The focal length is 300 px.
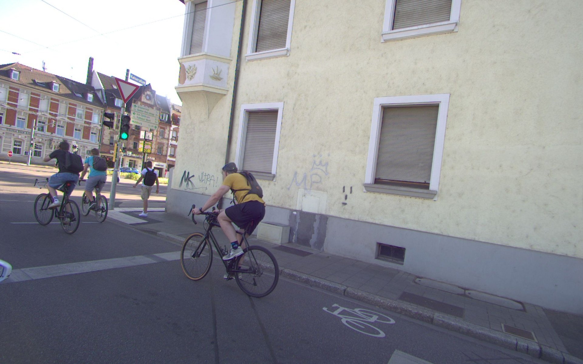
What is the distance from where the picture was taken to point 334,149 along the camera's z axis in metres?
7.28

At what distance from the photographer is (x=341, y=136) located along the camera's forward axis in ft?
23.6

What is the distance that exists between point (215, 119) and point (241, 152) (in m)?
1.50

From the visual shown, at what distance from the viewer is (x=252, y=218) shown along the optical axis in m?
4.12

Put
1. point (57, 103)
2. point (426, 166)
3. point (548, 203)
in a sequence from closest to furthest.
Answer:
1. point (548, 203)
2. point (426, 166)
3. point (57, 103)

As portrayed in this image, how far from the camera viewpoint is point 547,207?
16.9 ft

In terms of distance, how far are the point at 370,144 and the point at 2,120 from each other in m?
57.5

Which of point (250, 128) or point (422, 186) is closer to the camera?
point (422, 186)

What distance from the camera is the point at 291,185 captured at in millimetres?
7875

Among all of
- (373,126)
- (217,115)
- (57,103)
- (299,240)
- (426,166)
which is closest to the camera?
(426,166)

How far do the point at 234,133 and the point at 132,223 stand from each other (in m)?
3.81

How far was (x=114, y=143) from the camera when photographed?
56.7m

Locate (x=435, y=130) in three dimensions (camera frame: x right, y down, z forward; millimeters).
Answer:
(3005, -1203, 6300)

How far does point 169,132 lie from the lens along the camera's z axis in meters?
66.3

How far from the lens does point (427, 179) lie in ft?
20.7

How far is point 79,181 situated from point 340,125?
587cm

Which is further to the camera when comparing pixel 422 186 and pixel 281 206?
pixel 281 206

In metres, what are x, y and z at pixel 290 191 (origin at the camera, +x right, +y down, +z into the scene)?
(-0.06, 0.05, 7.88)

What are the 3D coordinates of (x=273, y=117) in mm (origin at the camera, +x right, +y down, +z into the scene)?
(-558, -1975, 8514)

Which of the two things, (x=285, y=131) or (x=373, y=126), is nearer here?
(x=373, y=126)

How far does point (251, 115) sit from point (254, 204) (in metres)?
5.40

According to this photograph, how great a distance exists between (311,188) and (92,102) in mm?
59792

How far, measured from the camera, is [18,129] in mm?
44930
